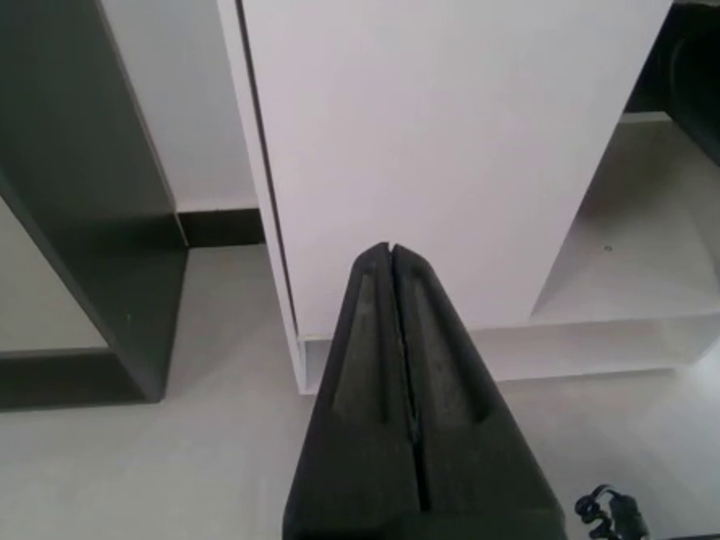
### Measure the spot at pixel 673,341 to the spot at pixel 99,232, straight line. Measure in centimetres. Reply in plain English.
Best guess: 69.3 cm.

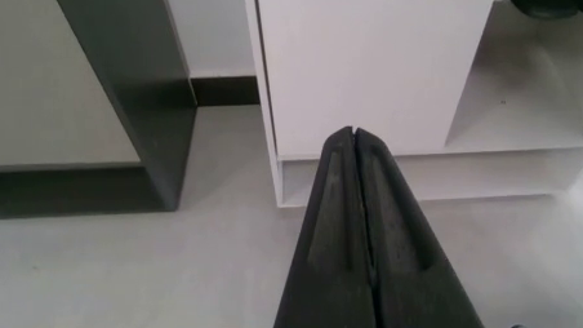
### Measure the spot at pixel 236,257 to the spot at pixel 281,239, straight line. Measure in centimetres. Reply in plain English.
Best guess: 7.8 cm.

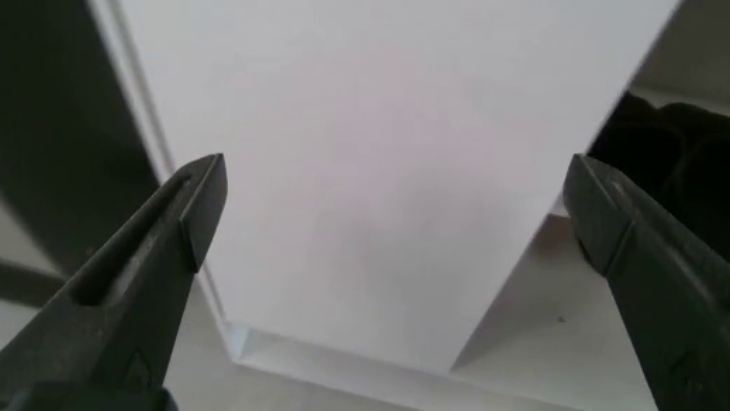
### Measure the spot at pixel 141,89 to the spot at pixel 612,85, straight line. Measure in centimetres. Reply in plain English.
Best guess: 24.5 cm.

